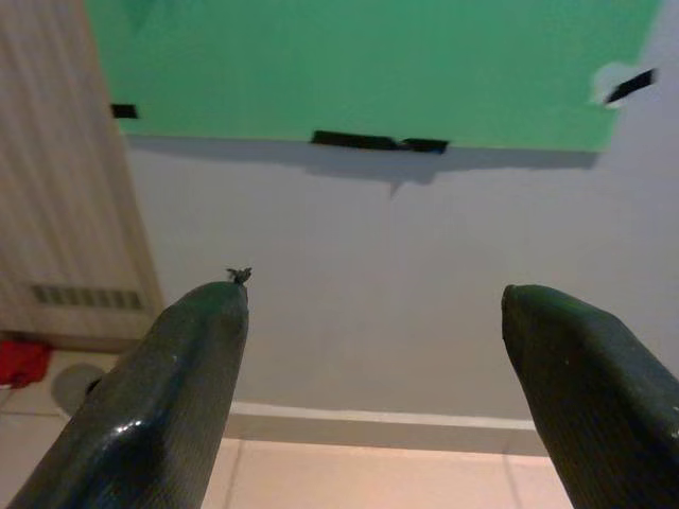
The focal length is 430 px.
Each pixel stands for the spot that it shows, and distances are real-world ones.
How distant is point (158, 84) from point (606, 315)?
0.526 meters

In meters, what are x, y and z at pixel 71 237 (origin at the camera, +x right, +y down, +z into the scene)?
(-0.502, -0.034, 0.802)

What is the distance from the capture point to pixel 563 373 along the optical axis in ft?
0.244

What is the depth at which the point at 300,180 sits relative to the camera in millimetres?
560

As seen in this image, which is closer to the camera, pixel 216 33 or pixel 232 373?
pixel 232 373

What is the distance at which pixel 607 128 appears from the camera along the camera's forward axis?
50.5cm

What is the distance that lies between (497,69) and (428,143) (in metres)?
0.106

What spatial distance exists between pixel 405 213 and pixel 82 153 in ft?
1.784

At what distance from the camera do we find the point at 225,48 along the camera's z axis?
46.4 cm

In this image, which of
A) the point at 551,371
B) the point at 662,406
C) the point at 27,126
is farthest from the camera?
the point at 27,126

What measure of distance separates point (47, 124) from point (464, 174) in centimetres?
64.6

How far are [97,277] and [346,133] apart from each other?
61.4 cm

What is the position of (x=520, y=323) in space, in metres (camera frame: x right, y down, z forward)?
(0.037, 0.014, 0.091)

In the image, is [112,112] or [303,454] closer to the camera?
[112,112]

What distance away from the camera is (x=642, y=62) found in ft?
1.524

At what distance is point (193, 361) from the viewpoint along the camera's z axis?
0.067m

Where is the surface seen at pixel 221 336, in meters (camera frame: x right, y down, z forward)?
(-0.022, 0.015, 0.080)

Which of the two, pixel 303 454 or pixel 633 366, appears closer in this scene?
pixel 633 366

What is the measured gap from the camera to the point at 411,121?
1.648 feet

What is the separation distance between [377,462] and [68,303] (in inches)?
27.37

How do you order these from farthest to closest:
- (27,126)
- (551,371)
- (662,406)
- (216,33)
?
(27,126) → (216,33) → (551,371) → (662,406)

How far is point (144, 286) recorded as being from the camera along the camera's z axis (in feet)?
2.802

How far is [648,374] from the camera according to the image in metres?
0.062
